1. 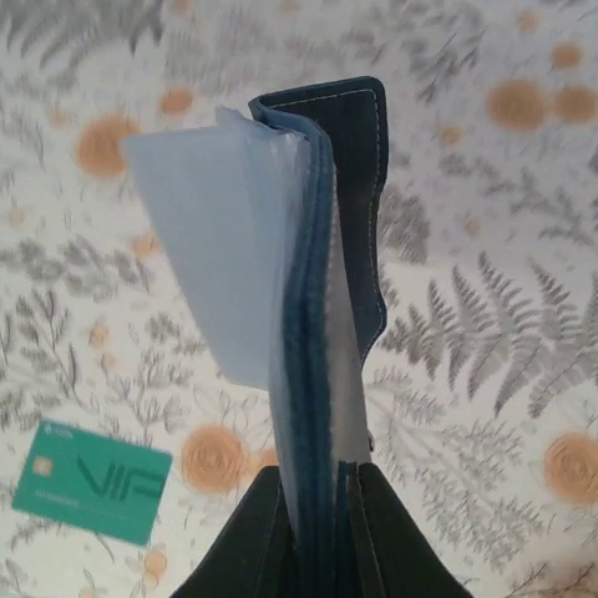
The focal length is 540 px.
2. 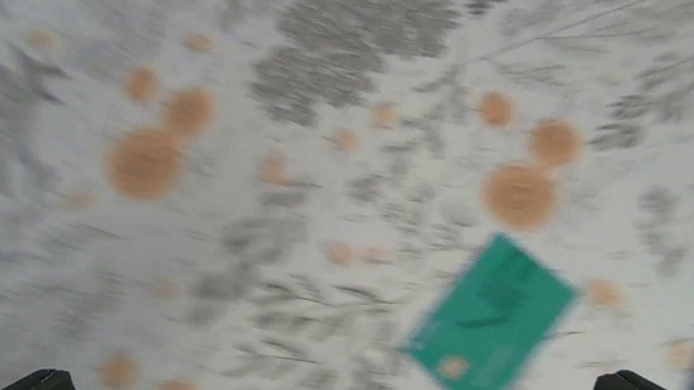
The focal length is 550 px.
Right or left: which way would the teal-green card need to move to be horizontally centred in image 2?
Left.
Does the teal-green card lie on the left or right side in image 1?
Left.
